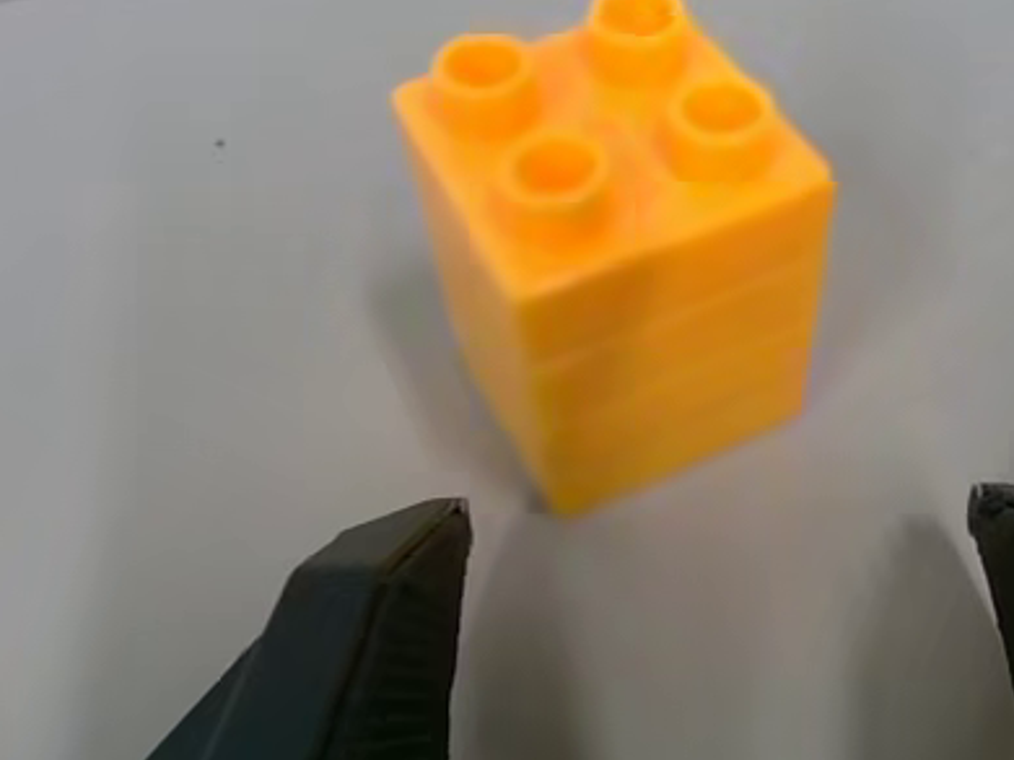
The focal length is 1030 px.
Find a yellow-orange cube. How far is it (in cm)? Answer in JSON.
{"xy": [626, 206], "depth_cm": 9.4}
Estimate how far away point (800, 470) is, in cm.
12.1
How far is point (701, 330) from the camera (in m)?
0.101
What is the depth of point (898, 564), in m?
0.115
